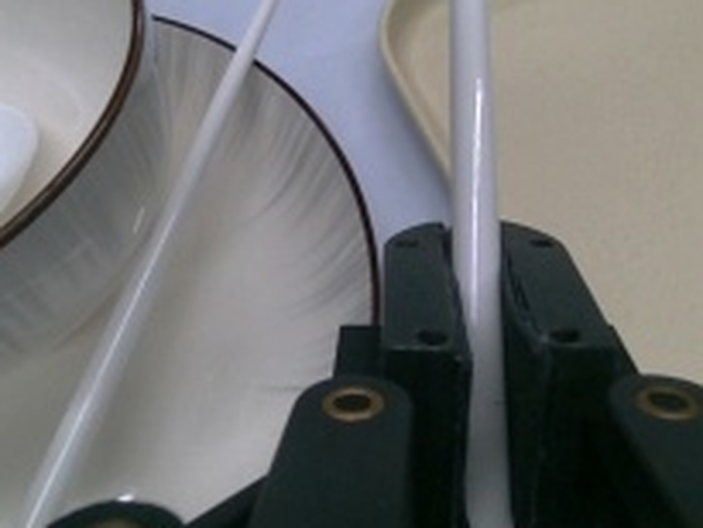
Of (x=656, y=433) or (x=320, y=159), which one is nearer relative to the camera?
(x=656, y=433)

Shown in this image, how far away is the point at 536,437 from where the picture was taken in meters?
0.08

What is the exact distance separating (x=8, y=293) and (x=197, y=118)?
0.08 metres

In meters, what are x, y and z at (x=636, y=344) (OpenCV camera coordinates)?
(0.067, 0.019, 0.171)

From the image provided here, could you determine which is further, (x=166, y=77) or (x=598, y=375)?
(x=166, y=77)

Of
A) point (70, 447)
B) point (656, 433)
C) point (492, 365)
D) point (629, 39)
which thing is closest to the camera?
point (656, 433)

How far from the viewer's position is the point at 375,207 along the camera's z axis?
0.20 m

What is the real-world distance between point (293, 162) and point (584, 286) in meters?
0.11

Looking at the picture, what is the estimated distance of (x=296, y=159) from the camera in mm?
181

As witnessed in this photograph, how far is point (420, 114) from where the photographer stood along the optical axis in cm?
19.8

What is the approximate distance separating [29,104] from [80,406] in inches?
2.93

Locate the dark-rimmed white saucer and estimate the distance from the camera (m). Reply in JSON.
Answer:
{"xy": [296, 197], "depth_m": 0.182}

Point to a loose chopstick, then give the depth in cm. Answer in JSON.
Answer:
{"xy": [128, 313], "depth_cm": 17.9}

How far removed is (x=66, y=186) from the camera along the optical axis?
0.390ft

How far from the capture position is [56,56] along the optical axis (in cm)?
17.8

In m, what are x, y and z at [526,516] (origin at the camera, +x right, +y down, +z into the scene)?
(0.019, 0.027, 0.080)

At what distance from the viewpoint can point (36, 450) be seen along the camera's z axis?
16.6 cm

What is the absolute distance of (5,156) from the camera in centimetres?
17.7

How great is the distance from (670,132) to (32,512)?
0.18m
